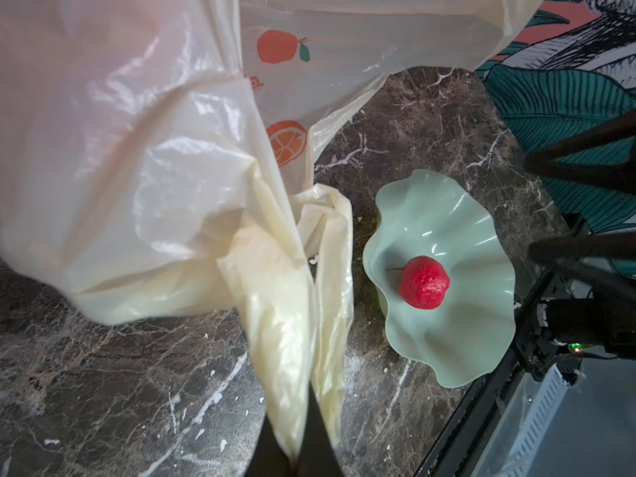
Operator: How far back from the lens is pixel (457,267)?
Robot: ~39.2 cm
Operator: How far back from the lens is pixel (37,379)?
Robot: ~18.2 cm
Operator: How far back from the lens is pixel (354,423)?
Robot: ~29.2 cm
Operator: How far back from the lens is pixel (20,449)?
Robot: ~17.2 cm
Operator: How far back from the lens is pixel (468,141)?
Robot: ~51.9 cm
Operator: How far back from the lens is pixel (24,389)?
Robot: ~17.8 cm
